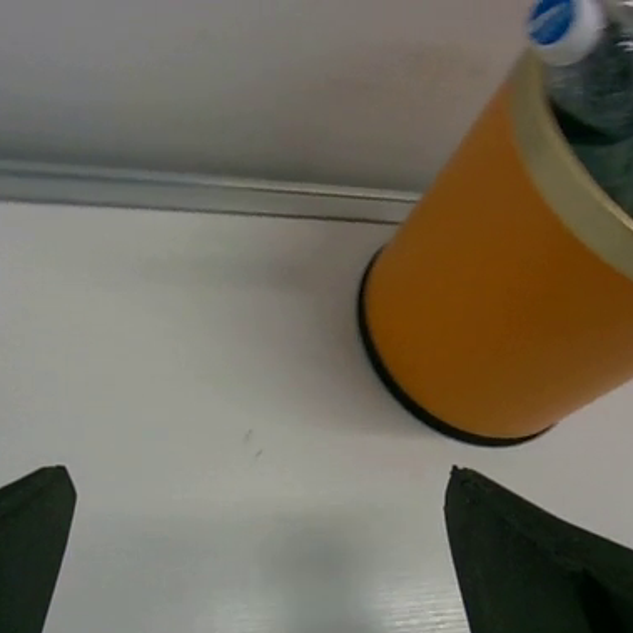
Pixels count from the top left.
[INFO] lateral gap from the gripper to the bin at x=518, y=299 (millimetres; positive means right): 163
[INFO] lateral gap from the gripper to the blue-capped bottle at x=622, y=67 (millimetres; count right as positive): 191
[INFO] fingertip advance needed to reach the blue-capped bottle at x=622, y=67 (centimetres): 28
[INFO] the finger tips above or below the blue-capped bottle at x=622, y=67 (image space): below
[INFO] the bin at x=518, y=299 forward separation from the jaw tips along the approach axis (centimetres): 24
